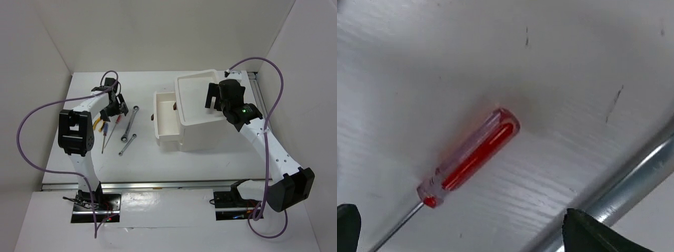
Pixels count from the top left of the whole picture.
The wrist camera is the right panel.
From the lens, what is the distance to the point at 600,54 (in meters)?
0.161

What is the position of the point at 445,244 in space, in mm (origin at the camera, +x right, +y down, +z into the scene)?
(-30, 59, 189)

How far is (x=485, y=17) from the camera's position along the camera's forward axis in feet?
0.496

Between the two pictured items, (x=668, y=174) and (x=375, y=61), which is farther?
(x=668, y=174)

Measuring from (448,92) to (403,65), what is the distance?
0.81 inches

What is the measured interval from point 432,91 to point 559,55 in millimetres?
52

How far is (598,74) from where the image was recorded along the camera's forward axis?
0.164 meters

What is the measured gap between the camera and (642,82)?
6.59 inches

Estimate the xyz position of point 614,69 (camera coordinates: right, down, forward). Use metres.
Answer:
(0.043, -0.022, 0.164)

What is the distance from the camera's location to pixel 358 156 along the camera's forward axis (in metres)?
0.167

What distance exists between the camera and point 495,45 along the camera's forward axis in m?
0.155

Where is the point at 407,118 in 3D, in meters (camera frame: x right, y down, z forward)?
(-0.041, -0.003, 0.163)

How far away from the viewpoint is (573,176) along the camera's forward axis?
18.2 centimetres

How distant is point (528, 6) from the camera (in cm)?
15.1

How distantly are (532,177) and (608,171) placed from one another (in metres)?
0.035

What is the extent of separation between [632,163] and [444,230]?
94 mm

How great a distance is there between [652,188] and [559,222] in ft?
0.151

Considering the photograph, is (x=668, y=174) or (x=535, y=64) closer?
(x=535, y=64)

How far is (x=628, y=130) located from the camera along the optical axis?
0.175m

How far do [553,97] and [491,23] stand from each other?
4.0 centimetres

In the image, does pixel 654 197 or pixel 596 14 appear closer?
pixel 596 14
